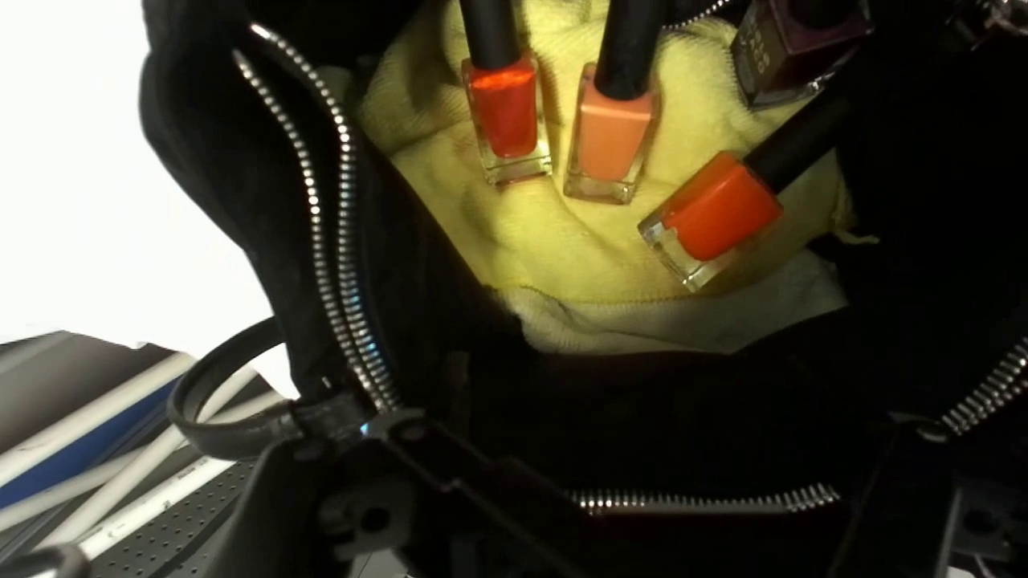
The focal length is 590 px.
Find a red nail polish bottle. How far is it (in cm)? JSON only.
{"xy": [501, 69], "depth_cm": 20.2}
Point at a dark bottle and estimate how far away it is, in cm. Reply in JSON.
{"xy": [801, 34], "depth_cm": 17.7}
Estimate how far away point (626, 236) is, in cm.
22.8
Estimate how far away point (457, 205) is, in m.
0.233
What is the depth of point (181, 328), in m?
0.385
